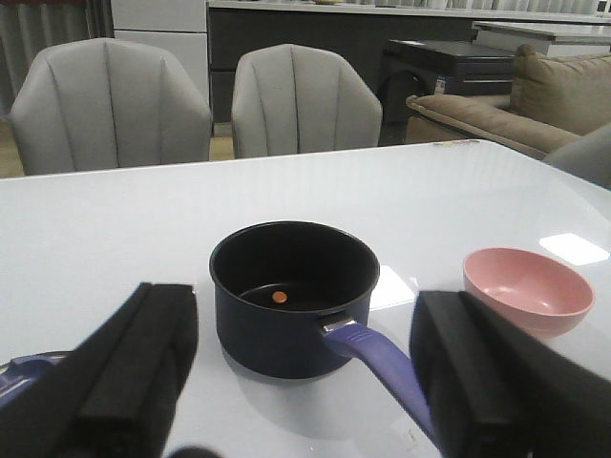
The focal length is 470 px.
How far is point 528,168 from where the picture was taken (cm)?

101.5 cm

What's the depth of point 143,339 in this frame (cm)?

8.9 cm

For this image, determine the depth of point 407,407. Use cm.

31.1 cm

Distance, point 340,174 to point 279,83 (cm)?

57.9 cm

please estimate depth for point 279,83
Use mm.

1395 mm

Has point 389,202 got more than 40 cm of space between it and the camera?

yes

